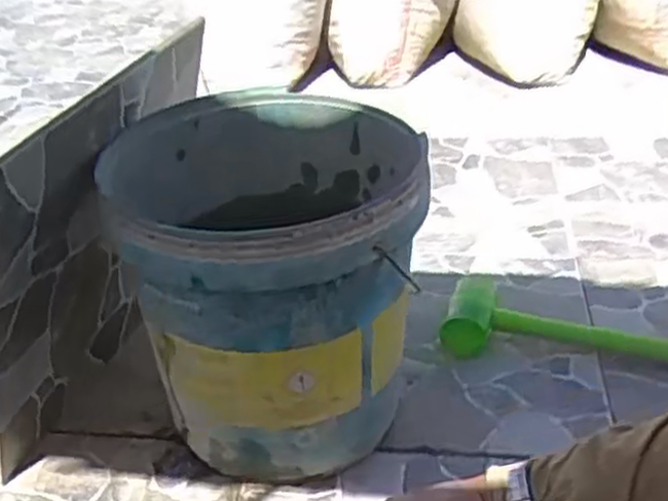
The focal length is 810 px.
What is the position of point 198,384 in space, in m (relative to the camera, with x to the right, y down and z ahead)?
(-0.132, 0.132, 0.774)

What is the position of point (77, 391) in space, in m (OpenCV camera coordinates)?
(-0.306, 0.168, 0.933)

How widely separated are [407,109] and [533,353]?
812 millimetres

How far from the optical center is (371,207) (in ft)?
2.238

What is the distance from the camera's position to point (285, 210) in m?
0.960

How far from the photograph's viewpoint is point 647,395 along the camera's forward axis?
3.078ft

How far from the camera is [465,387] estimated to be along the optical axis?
37.56 inches

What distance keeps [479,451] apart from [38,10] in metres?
1.674

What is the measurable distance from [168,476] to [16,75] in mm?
1198

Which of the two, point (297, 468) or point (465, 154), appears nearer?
point (297, 468)

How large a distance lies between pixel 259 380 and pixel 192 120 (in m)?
0.298

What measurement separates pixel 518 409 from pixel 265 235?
1.401 feet

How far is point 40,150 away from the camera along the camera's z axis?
26.81 inches

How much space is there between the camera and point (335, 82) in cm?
169.0

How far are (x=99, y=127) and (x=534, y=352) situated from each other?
56.1cm

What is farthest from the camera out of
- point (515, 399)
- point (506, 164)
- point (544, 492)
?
point (506, 164)

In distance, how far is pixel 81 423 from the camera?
0.910m

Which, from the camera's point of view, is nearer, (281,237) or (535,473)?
(535,473)

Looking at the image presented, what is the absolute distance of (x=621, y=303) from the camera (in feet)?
3.539

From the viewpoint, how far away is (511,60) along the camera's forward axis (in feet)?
5.265

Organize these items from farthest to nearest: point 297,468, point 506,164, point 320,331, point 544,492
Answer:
point 506,164 → point 297,468 → point 320,331 → point 544,492

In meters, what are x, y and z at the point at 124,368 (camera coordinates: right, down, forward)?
(-0.260, 0.146, 0.979)

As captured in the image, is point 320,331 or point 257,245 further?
point 320,331
